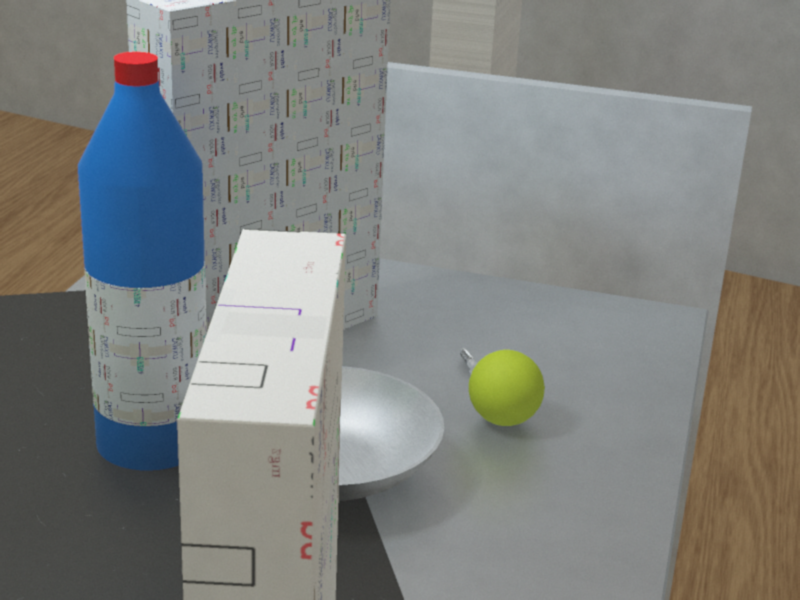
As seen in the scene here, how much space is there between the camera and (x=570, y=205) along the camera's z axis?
4.739 feet

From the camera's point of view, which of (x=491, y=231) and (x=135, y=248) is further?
(x=491, y=231)

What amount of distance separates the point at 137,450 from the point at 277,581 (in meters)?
0.469

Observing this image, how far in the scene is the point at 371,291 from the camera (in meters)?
1.247

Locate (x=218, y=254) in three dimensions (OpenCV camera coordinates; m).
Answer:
(-0.150, -0.038, 1.096)

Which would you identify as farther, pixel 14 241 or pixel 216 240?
pixel 14 241

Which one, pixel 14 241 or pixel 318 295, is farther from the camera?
pixel 14 241

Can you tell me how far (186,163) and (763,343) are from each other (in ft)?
7.562

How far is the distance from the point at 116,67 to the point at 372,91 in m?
0.298

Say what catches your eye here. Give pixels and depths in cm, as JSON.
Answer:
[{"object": "bottle", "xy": [142, 268], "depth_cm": 94.1}]

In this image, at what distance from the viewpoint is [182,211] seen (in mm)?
938

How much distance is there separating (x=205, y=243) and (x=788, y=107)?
236.2 centimetres

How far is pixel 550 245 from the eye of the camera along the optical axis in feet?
4.825

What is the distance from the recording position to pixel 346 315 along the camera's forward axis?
4.048ft

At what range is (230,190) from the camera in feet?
3.546

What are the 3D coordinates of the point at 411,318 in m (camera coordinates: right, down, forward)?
(0.011, 0.018, 1.267)

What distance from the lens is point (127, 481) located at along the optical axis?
100.2 cm

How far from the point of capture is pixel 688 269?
143.9 cm
